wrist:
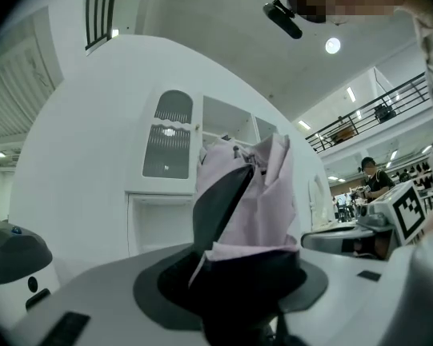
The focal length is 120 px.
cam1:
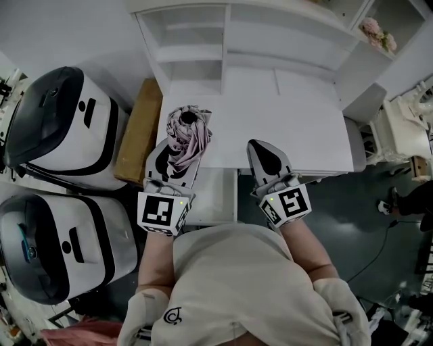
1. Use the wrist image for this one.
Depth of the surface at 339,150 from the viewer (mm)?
2425mm from the camera.
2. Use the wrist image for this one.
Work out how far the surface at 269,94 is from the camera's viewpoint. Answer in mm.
I'd estimate 3943mm.
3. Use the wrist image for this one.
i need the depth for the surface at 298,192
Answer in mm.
Close to 1174mm.
